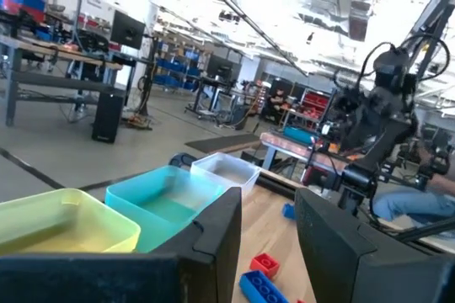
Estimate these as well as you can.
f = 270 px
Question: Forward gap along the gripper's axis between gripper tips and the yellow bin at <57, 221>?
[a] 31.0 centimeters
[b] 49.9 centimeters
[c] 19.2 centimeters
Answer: [c]

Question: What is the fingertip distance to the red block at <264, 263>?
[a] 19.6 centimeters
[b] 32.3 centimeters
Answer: [b]

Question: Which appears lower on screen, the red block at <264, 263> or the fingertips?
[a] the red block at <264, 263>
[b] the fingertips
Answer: [a]

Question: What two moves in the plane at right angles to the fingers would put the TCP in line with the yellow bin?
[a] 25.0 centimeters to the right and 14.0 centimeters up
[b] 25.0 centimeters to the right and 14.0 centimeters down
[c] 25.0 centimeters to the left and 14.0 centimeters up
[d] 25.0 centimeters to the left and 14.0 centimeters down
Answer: [d]

